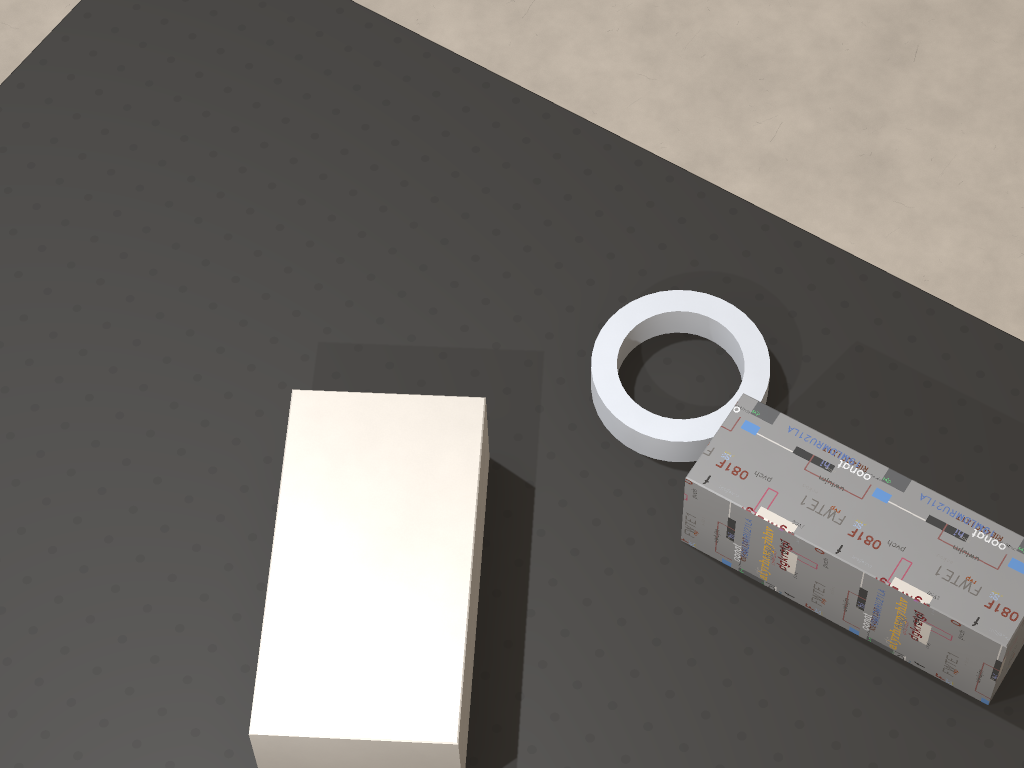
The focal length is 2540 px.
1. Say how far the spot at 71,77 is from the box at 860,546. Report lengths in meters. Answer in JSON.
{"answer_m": 0.63}
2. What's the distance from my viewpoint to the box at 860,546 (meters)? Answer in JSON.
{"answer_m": 1.39}
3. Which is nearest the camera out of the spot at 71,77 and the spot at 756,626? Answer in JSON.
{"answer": "spot at 756,626"}
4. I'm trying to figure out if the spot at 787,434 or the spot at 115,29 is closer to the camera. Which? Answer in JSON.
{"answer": "spot at 787,434"}
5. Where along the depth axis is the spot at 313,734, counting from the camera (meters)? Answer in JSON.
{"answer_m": 1.35}
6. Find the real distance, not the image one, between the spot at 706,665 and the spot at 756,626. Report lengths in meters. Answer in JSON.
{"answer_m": 0.04}
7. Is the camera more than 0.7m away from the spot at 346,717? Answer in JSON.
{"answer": true}
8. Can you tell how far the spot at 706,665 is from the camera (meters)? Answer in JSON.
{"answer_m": 1.44}
